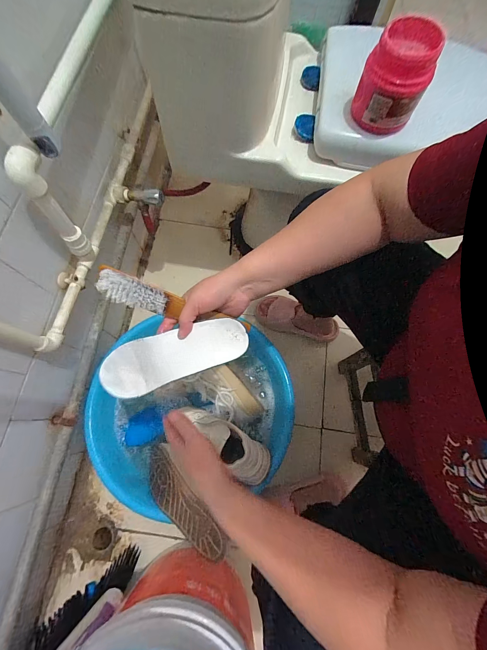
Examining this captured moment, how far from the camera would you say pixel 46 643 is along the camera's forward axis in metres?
0.57

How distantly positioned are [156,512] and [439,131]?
2.907 feet

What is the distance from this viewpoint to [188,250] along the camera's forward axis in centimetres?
94.7

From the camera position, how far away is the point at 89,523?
0.67m

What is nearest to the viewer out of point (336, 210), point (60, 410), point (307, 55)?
point (336, 210)

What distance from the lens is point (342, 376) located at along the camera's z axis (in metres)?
0.80

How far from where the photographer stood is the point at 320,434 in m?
0.75

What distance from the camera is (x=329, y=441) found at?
74.3 centimetres

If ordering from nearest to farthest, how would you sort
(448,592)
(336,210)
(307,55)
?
(448,592), (336,210), (307,55)

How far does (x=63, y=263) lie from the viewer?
0.54m

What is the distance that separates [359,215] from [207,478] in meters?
0.36

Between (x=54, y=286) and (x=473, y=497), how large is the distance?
64.8 centimetres

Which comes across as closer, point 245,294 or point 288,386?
point 245,294

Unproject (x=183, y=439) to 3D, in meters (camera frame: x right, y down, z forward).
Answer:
(-0.079, 0.152, 0.366)

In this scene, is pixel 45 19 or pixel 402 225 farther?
pixel 45 19

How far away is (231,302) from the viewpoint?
0.37 meters

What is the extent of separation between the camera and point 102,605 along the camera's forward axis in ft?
1.74

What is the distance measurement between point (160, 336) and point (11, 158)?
305 millimetres

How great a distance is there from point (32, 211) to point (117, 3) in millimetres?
393

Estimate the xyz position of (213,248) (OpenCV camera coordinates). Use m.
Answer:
(-0.105, -0.265, 0.961)

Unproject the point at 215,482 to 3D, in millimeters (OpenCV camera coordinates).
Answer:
(-33, 187, 327)

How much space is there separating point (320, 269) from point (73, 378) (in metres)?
0.56

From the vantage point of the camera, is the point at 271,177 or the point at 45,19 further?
the point at 45,19
